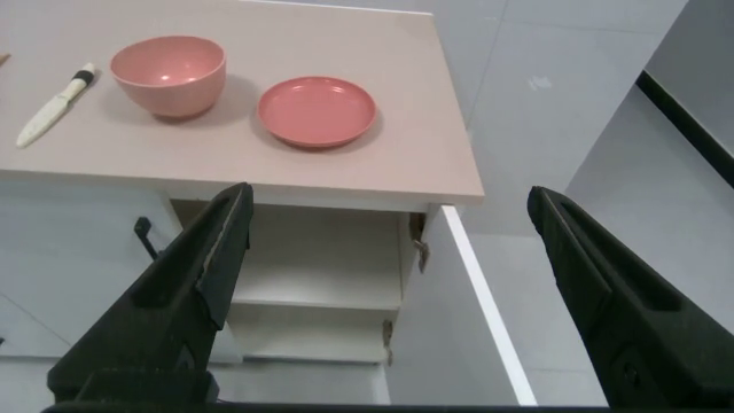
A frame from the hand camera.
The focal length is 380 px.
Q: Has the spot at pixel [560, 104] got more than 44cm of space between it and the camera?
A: Yep.
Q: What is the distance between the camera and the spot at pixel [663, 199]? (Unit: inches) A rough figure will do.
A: 66in.
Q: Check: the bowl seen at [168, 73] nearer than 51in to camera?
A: Yep.
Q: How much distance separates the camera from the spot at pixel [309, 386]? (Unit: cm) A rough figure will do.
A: 102cm.
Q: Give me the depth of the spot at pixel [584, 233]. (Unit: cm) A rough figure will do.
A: 10cm.
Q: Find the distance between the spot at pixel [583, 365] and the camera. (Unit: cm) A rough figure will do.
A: 114cm.
